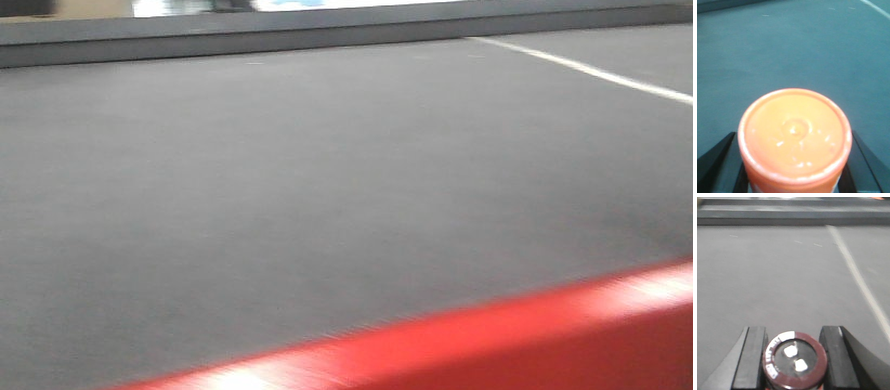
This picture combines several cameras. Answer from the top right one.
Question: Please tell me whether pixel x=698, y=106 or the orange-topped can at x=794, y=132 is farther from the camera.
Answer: pixel x=698, y=106

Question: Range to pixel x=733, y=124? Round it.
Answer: 48 cm

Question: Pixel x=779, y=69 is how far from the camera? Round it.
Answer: 61 cm

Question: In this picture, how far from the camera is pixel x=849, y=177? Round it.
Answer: 8 cm

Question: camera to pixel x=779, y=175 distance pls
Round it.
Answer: 8 cm

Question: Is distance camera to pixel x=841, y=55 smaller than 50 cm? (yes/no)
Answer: no

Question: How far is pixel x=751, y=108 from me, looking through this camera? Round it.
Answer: 9 cm

